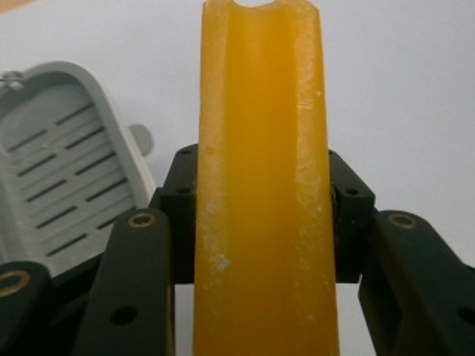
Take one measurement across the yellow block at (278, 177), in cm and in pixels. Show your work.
Physical span ≈ 3.2 cm
Endpoints: (198, 177), (327, 177)
Span in pixels = 327 − 198 = 129 px
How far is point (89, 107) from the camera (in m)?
0.177
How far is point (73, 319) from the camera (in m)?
0.063
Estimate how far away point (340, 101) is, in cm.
24.4
